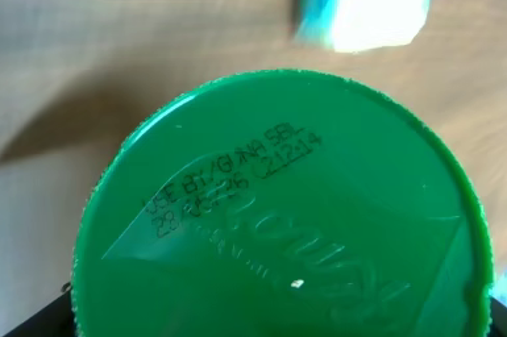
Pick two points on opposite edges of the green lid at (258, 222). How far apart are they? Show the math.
Actual size ≈ 6.4 cm
Edge pixels: (82, 222), (485, 222)
Size in pixels = 485 − 82 = 403 px
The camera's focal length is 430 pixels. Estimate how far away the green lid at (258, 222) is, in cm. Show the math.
Distance from the camera = focal length × actual size ÷ size in pixels = 430 × 6.4 ÷ 403 = 6.8 cm
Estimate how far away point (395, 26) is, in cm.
17.5
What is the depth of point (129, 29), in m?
0.121
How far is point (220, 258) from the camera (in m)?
0.065
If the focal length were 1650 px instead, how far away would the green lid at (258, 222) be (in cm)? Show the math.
Distance from the camera = focal length × actual size ÷ size in pixels = 1650 × 6.4 ÷ 403 = 26.2 cm
